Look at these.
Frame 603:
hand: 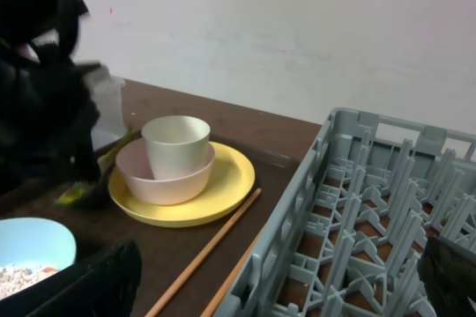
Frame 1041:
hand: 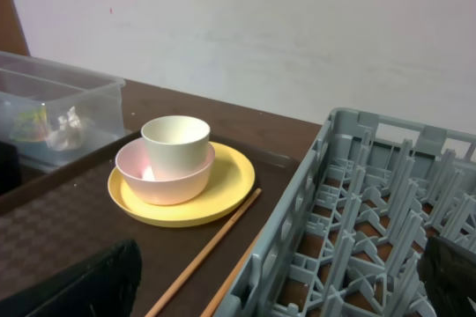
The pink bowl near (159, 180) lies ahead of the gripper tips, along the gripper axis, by 0.224 meters.
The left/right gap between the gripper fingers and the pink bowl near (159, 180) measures 0.139 meters left.
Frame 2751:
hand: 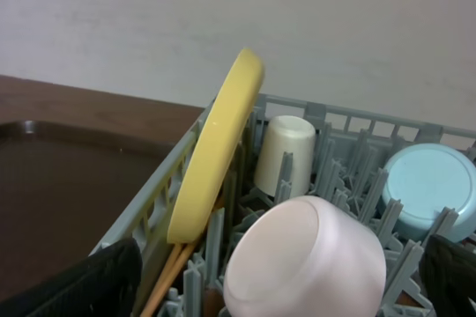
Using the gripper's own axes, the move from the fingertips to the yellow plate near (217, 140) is 0.037 meters left, 0.007 meters up and 0.093 meters forward.
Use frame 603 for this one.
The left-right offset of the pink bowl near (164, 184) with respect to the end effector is 0.126 meters left.
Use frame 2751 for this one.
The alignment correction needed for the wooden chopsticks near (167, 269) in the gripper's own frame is 0.092 meters left and 0.116 meters down.
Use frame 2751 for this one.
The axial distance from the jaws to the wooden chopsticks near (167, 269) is 0.107 meters.
